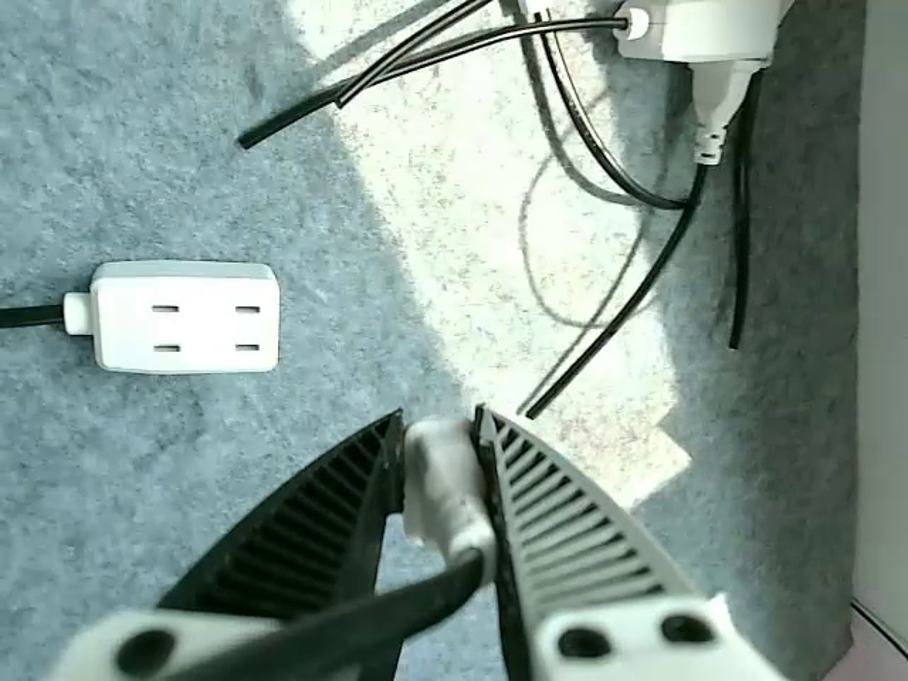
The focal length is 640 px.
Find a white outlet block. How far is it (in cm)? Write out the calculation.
Position in the image: (186, 317)
Edges: (171, 261), (171, 373)
Apparent size = 373 - 261 = 112 px
Actual size ≈ 3.5 cm
Distance = focal length × actual size / apparent size = 640 × 3.5 / 112 = 20.0 cm
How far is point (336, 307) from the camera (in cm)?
24.6
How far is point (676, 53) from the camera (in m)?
0.255
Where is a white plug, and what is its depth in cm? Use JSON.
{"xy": [437, 490], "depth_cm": 11.5}
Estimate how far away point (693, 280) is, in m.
0.353
